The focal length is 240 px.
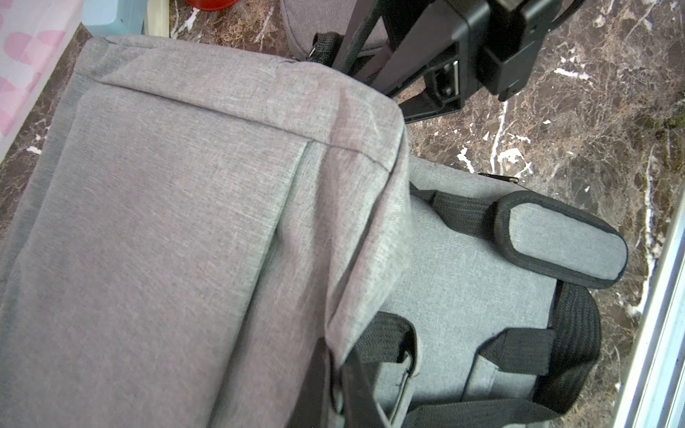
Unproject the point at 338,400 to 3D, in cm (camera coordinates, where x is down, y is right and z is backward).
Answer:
(5.4, 0.1, -7.4)

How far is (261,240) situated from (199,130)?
2.80 inches

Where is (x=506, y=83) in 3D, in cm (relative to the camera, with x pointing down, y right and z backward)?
(-6.3, 8.8, -12.4)

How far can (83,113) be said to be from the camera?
6.68 inches

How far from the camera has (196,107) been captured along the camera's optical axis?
0.14 metres

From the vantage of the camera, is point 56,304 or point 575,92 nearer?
point 56,304

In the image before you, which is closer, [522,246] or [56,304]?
[56,304]

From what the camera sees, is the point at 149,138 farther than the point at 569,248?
No

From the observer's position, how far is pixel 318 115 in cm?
10.7

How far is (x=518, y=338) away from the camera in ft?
0.70

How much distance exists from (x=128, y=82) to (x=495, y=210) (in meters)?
0.29

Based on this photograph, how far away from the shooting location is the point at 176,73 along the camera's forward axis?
14.6 centimetres

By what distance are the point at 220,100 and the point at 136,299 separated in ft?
0.35

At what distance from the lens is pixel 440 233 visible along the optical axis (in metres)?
0.22

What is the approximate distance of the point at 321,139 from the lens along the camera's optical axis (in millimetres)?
105

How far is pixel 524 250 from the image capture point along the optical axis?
20.4cm

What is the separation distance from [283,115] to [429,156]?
198 mm

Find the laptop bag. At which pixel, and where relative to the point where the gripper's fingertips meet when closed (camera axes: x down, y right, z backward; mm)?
[167, 222], offset (-46, -88, -29)
